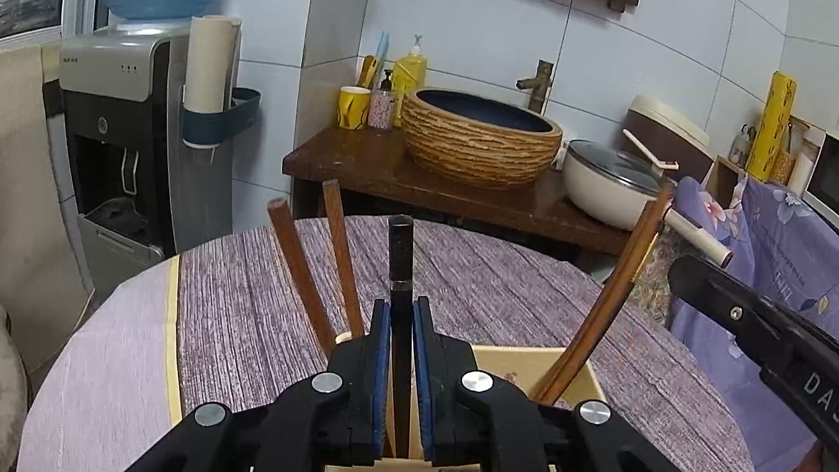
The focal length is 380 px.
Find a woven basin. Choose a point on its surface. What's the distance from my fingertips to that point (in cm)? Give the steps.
Where the fingertips would meet: at (399, 310), depth ≈ 13.1 cm
Woven basin: at (466, 137), depth ≈ 71.9 cm
Ahead = object depth − fingertip depth = 71.9 − 13.1 = 58.8 cm
Right of the fingertips ≈ 12.8 cm
Down from the fingertips ≈ -17.8 cm
Distance = √(ahead² + right² + down²) = √(58.8² + 12.8² + (-17.8)²) = 62.8 cm
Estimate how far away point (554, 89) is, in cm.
103.4
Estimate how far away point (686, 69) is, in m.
0.902
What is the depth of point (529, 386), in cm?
20.3
